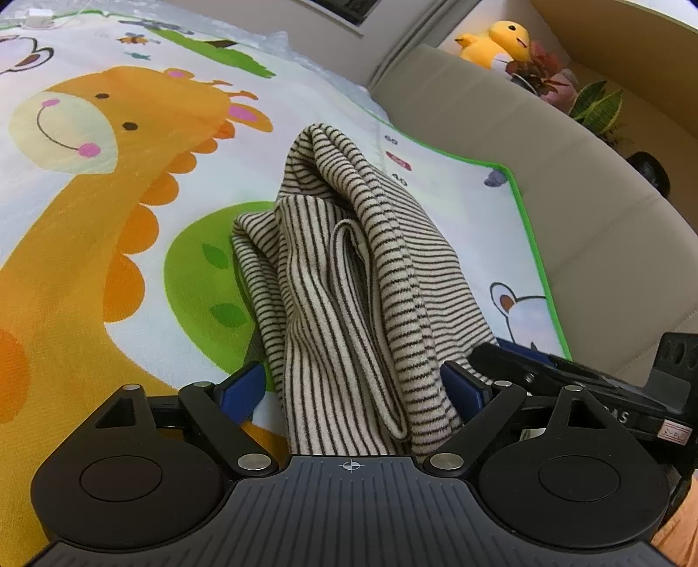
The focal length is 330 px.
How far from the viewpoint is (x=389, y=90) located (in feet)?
3.488

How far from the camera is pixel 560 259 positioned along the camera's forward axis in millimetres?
449

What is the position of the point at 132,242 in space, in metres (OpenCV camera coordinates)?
(-0.119, -0.025, 0.148)

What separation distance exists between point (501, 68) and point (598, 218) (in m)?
0.813

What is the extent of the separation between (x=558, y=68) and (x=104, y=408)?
3.864 ft

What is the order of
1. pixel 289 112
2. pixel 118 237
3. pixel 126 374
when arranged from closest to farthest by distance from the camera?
1. pixel 126 374
2. pixel 118 237
3. pixel 289 112

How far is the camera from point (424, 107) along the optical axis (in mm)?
863

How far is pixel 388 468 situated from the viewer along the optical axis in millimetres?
61

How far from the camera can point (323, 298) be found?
0.435 feet

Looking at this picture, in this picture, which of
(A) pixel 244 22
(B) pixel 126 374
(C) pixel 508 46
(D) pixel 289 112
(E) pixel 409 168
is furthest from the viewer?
(A) pixel 244 22

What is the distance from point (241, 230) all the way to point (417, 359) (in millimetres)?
127

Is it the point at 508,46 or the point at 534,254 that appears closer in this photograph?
the point at 534,254

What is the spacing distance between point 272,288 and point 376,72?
6.845 ft

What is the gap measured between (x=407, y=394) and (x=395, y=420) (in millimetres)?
12

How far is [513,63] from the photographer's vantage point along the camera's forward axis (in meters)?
0.794

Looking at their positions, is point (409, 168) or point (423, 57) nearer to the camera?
point (409, 168)

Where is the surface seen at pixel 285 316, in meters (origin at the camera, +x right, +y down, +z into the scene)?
(-0.031, 0.013, 0.152)

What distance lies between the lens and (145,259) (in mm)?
148

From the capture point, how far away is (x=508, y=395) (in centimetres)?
8.8

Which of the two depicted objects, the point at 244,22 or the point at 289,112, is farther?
the point at 244,22

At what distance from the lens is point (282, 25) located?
1438 mm

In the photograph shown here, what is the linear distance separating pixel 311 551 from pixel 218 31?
975mm

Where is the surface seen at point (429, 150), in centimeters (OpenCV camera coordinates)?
(17.3, -30.7, 66.7)
